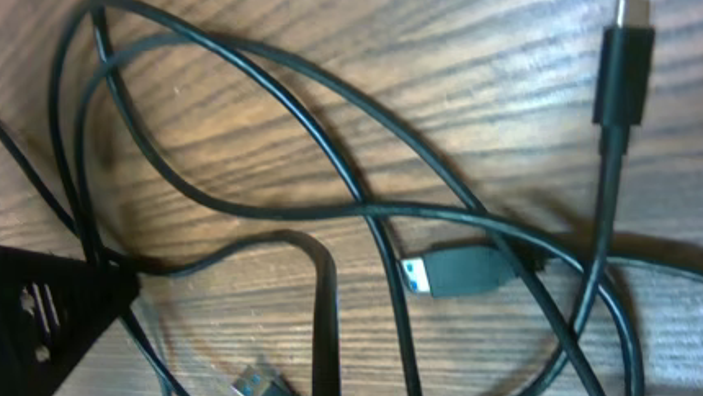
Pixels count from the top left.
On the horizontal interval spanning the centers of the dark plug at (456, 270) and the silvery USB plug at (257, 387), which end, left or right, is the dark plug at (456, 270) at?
right
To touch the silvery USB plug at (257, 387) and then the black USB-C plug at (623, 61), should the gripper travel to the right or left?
right
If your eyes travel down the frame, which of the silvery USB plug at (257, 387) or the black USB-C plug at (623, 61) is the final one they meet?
the silvery USB plug
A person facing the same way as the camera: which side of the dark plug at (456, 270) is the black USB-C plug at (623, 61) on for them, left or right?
right
